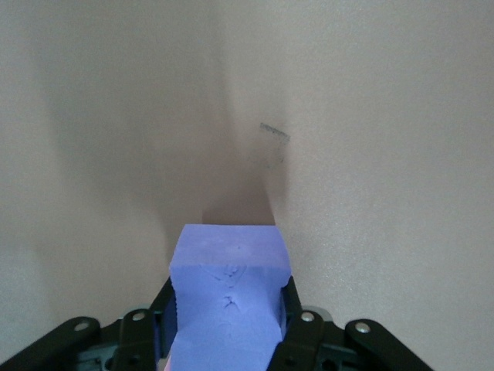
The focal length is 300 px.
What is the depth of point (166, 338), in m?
0.126
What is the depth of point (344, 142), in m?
0.181
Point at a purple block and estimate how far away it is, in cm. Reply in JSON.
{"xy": [230, 270], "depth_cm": 13.6}
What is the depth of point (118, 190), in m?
0.196
